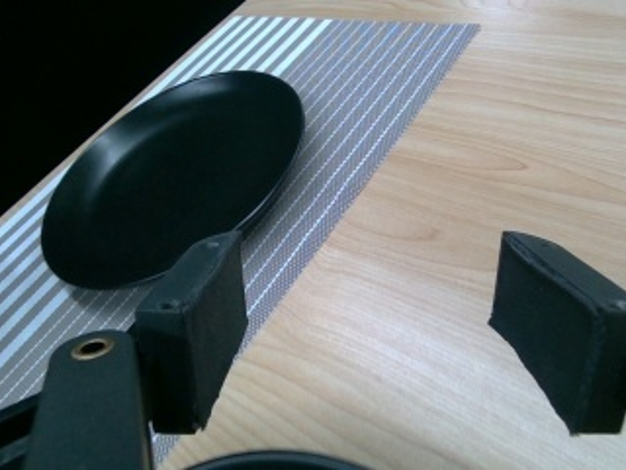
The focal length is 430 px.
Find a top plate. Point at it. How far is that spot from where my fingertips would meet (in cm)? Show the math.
Where the fingertips would meet: at (369, 259), depth ≈ 11.2 cm
Top plate: at (173, 181), depth ≈ 33.3 cm
Ahead = object depth − fingertip depth = 33.3 − 11.2 = 22.1 cm
Right of the fingertips ≈ -13.6 cm
Down from the fingertips ≈ -4.8 cm
Straight-line distance = √(ahead² + right² + down²) = √(22.1² + (-13.6)² + (-4.8)²) = 26.4 cm
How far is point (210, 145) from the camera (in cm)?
34.2
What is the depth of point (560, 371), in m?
0.077
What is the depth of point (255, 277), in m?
0.255
